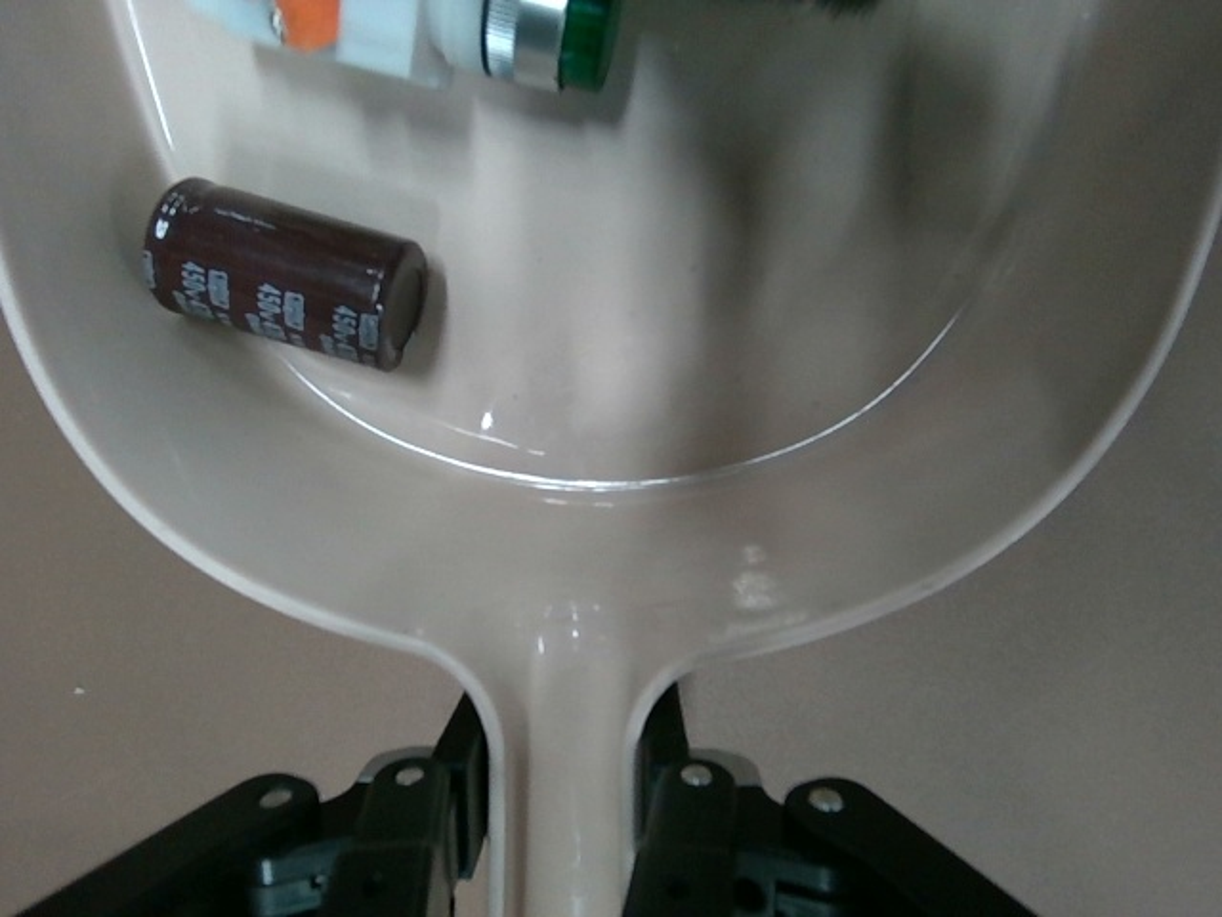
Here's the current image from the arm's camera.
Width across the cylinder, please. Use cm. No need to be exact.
Probably around 3 cm.
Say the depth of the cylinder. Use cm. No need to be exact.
About 16 cm.
